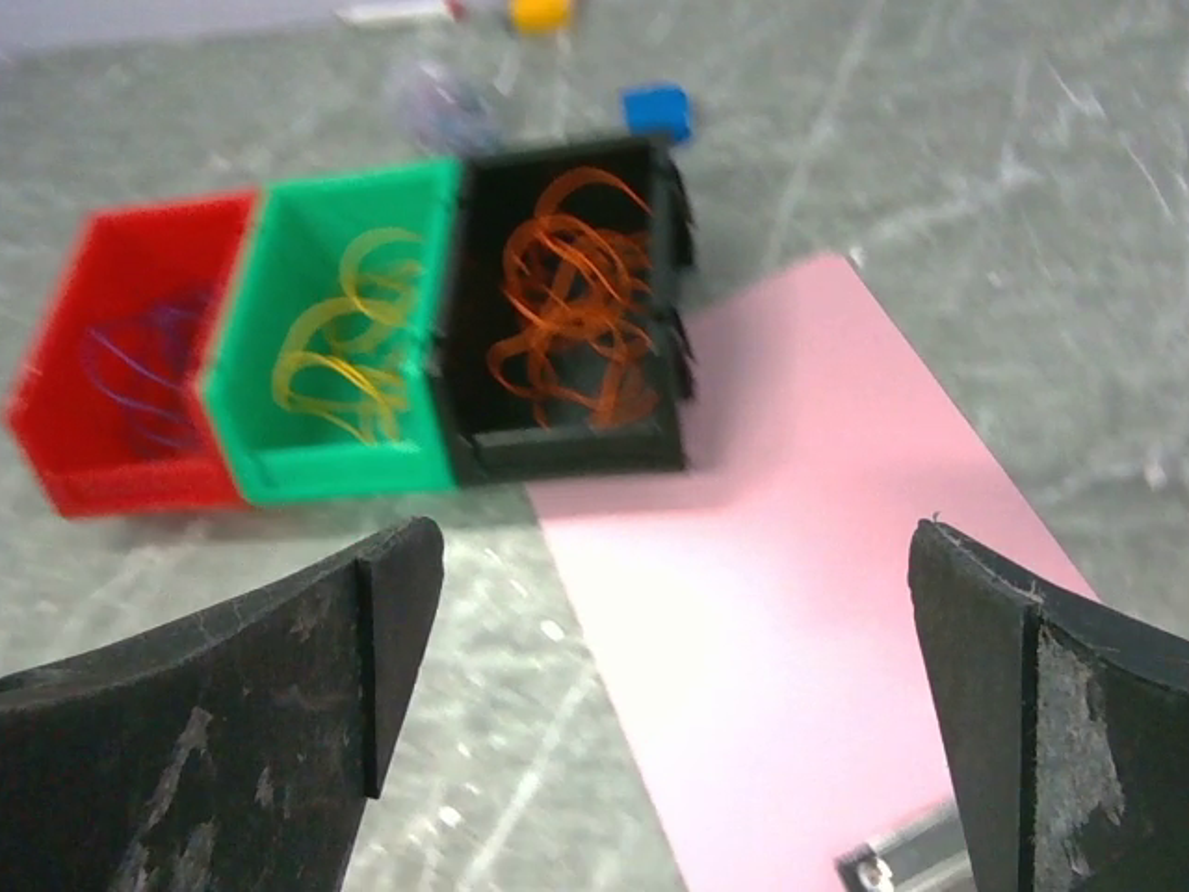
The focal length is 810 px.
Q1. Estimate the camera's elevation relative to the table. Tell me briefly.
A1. The camera is at 38.1 cm.

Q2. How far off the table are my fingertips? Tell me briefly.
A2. I'd estimate 24.2 cm.

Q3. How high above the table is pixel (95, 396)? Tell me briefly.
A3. Its height is 4.3 cm.

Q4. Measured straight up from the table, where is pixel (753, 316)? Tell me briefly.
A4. It's 0.0 cm up.

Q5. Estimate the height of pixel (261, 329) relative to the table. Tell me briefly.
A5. Its height is 6.4 cm.

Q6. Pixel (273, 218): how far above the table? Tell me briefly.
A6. It's 7.7 cm up.

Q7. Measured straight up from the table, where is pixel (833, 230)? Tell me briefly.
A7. Its height is 0.0 cm.

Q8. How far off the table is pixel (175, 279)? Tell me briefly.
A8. Its height is 2.4 cm.

